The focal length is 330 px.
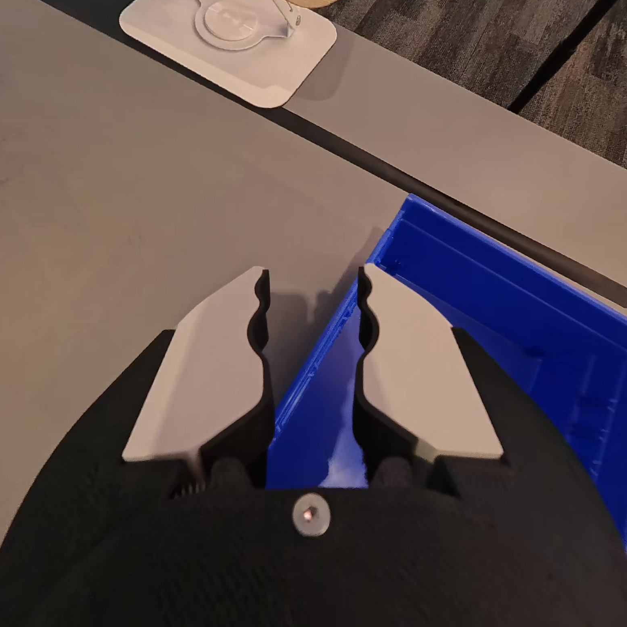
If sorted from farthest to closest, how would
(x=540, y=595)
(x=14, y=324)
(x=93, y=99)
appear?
(x=93, y=99)
(x=14, y=324)
(x=540, y=595)

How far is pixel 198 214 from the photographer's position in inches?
12.67

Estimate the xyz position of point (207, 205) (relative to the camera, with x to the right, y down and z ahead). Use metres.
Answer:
(-0.108, -0.111, 0.325)

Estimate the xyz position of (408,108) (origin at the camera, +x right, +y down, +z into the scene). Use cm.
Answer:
(11.5, -25.1, 37.6)

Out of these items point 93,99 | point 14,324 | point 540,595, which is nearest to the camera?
point 540,595

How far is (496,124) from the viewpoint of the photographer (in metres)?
0.38

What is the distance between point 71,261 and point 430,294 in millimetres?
343

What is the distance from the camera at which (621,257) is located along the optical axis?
1.170ft

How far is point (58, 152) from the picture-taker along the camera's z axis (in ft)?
1.05

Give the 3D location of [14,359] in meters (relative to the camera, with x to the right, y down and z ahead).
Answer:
(-0.251, 0.037, 0.280)

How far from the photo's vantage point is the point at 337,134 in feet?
1.17

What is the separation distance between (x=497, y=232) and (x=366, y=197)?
0.489ft

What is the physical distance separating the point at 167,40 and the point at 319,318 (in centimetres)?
37.1

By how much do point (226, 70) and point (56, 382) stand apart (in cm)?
36.6

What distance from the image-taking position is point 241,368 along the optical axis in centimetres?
8.3

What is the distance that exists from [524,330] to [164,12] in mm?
533

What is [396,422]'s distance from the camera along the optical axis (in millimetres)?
70

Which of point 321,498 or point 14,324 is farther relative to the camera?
point 14,324

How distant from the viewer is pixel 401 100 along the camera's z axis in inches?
14.83

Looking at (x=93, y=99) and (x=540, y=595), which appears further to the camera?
(x=93, y=99)

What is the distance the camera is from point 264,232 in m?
0.33

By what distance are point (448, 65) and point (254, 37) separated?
4.555ft
